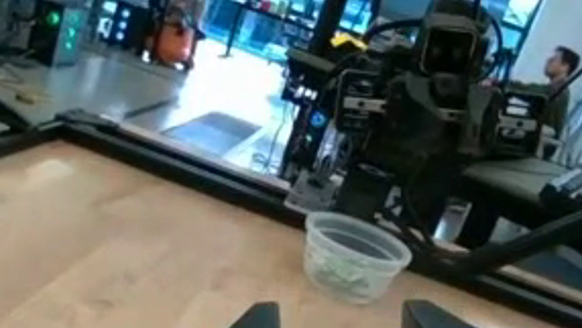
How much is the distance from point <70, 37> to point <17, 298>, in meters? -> 5.034 m.
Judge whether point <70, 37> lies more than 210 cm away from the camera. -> Yep.
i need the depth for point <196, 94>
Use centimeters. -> 521.0 cm.
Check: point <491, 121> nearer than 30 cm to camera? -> Nope.
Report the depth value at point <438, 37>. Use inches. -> 23.8 in.
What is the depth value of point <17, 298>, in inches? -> 17.0 in.
